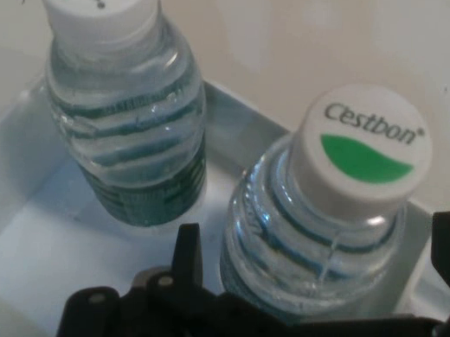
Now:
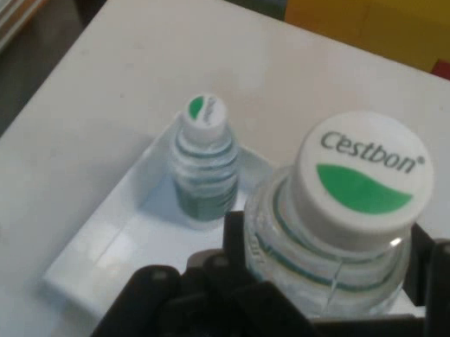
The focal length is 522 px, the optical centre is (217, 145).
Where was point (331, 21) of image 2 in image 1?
out of view
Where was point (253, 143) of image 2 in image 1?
[241, 87]
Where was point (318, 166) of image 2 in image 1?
moved
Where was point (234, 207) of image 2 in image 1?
[204, 197]
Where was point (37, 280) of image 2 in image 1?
out of view
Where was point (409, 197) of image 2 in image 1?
moved
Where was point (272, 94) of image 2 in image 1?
[273, 8]
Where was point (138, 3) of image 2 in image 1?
out of view
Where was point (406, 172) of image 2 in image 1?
moved
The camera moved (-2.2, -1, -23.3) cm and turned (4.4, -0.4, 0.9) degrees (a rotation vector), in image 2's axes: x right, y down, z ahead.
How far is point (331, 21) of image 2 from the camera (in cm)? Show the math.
Same point in image 1: out of view, so can't triangulate
Depth ≈ 97.2 cm
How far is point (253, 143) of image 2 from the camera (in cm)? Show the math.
Same point in image 1: (241, 87)
Lens distortion: small
Corrected for the turn = (241, 87) rotated by (-4.4, 0.4, -0.9) degrees = (244, 127)
Parallax in y = 127 − 143 = -16 px
Pixels from centre = 127 − 145 = -18 px
Depth = (focal length × move down − pixels from centre × move ahead) ÷ parallax = (522 × (-1) − (-18) × (-23.3)) ÷ (-16) = (-522 − 419.4) ÷ (-16) = -941.4 ÷ (-16) = 58.8 cm
